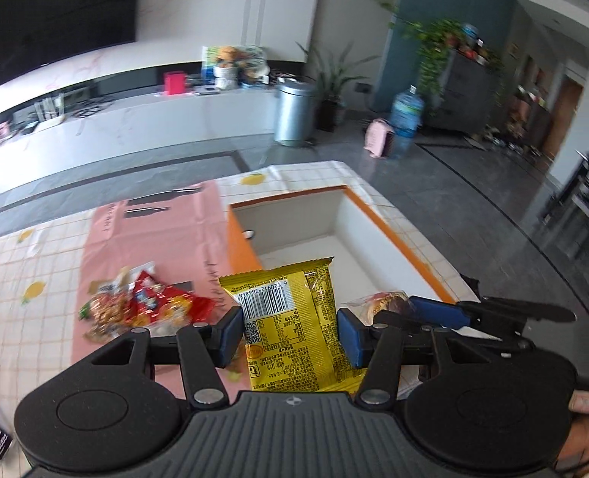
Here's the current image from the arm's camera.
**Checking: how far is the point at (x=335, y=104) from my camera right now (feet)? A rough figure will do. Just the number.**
6

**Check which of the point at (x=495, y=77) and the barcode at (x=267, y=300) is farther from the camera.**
point at (x=495, y=77)

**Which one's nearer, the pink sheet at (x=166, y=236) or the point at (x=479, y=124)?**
pink sheet at (x=166, y=236)

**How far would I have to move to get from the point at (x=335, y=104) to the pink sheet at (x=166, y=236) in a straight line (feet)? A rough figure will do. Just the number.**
6

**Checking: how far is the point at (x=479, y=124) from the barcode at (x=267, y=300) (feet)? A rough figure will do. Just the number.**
12

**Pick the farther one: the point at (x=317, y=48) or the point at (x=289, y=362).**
point at (x=317, y=48)

